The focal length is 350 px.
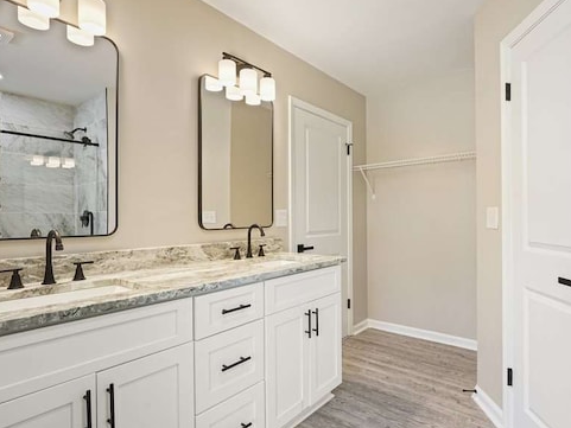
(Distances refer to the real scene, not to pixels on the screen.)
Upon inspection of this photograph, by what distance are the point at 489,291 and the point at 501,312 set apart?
17 centimetres

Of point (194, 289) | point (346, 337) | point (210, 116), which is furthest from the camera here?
point (346, 337)

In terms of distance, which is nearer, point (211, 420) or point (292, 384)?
point (211, 420)

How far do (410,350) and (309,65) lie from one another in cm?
262

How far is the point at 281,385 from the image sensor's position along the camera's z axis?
182 centimetres

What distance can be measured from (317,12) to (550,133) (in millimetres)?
1551

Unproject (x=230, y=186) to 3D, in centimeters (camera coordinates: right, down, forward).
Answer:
(-35, -18, 232)

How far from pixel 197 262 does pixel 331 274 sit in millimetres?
827

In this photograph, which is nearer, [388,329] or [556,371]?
[556,371]

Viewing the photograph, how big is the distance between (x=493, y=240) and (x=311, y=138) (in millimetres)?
1631

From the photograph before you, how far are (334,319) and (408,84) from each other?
2.46 meters

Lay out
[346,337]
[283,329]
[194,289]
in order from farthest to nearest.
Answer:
[346,337]
[283,329]
[194,289]

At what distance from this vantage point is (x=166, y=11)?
1.99m

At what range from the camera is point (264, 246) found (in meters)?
2.52

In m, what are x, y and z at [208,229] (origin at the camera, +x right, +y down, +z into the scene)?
(-0.47, 0.10, 2.17)

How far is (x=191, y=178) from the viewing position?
2083 millimetres

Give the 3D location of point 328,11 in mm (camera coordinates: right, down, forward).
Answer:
(277, -1300, 2285)

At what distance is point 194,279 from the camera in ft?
5.03

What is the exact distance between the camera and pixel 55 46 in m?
1.59

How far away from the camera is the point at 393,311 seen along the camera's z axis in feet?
11.6

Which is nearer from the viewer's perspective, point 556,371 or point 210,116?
point 556,371

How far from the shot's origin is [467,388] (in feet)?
7.74

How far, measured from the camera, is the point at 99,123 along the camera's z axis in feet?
5.57
